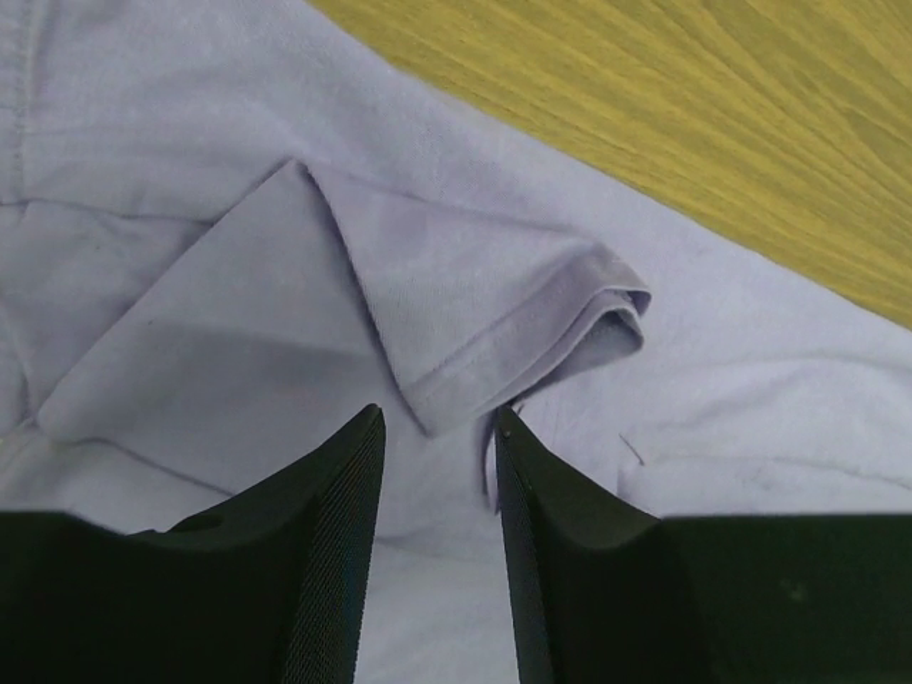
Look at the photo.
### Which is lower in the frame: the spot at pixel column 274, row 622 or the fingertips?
the spot at pixel column 274, row 622

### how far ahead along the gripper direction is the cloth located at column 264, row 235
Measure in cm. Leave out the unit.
3.8

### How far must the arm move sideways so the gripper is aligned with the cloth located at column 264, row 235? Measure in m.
left by 0.047

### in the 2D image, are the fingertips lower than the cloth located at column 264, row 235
yes

